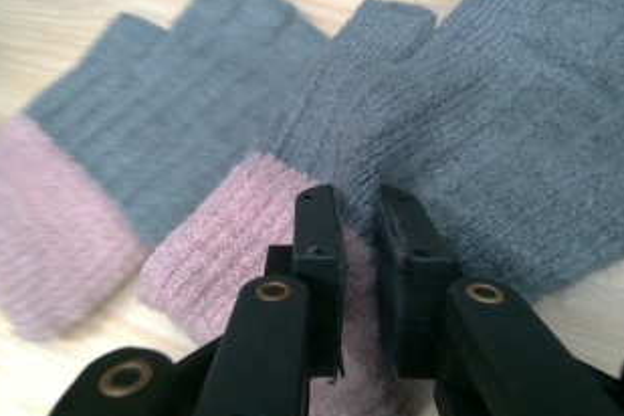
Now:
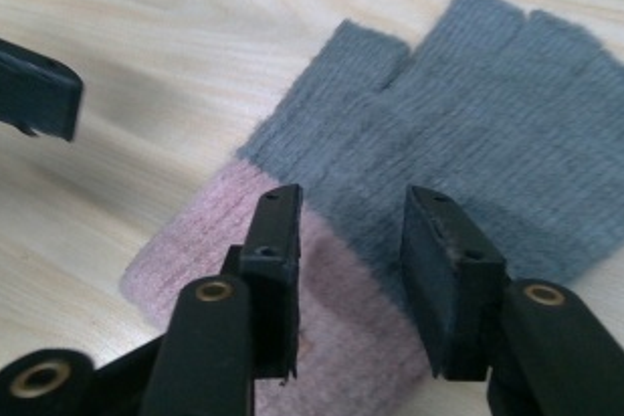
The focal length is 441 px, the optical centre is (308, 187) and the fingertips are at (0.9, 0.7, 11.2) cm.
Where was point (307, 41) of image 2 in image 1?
[103, 8]
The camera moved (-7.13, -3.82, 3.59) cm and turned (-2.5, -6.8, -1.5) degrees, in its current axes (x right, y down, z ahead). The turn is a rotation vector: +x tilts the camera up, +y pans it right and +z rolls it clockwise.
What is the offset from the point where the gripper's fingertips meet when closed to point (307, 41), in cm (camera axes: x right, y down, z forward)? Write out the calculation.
In image 1: (103, 8)
Lens distortion: small
Corrected for the turn = (103, 8) rotated by (2.5, 6.8, 1.5) degrees = (165, -11)
Disparity in x = 165 - 307 = -142 px
Pixels from centre = 165 - 308 = -143 px
Depth = (focal length × move right - pixels from centre × move ahead) / disparity = (441 × (-7.13) - (-143) × 3.59) / (-142) = (-3144.33 - (-513.37)) / (-142) = -2630.96 / (-142) = 18.5 cm
Right of the camera = (x - centre x) × depth / focal length = (307 - 308) × 18.5 / 441 = 0.0 cm
Down from the camera = (y - centre y) × depth / focal length = (41 - 187) × 18.5 / 441 = -6.1 cm
From the fingertips = (right, down, depth) - fingertips = (0.0, -6.1, 18.5) - (0.9, 0.7, 11.2) = (-0.9, -6.8, 7.3) cm
Would the fingertips close on that exact spot? no
